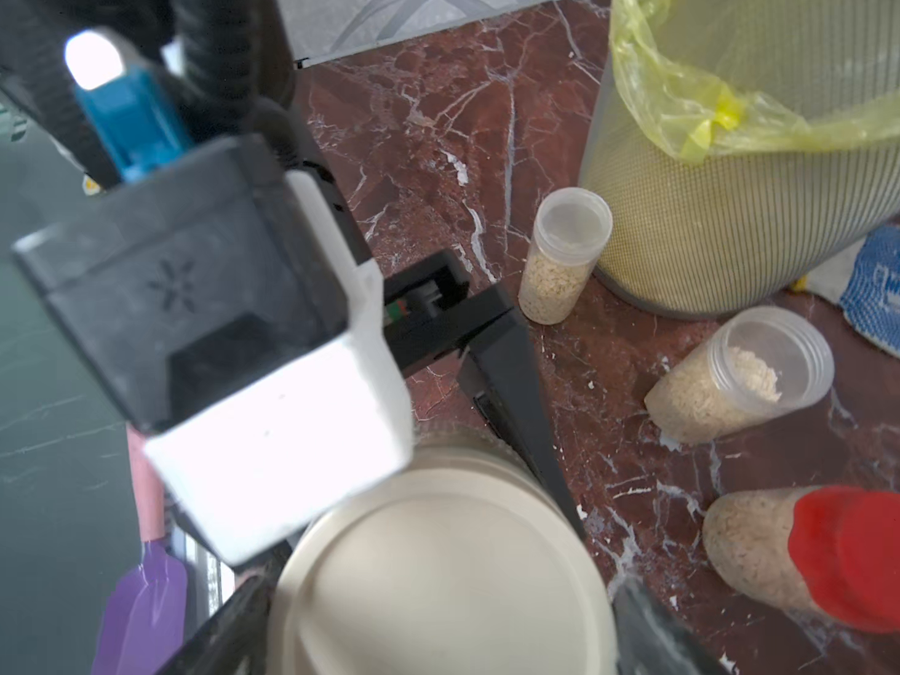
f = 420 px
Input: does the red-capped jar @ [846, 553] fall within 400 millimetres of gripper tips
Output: yes
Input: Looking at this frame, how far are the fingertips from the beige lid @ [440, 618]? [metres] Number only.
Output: 0.007
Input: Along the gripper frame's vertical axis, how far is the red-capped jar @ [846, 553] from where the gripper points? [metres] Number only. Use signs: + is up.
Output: -0.094
